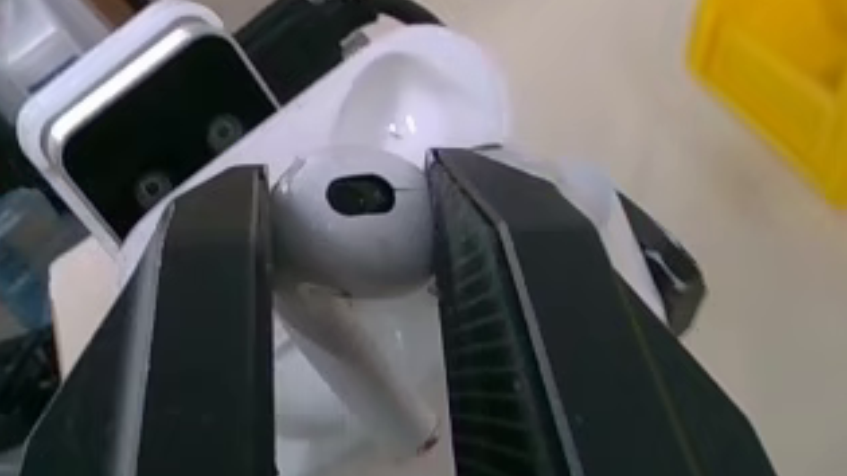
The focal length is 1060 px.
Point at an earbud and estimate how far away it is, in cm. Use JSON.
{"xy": [361, 200], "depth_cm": 10.6}
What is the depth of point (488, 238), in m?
0.078
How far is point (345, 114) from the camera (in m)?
0.118
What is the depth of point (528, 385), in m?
0.065
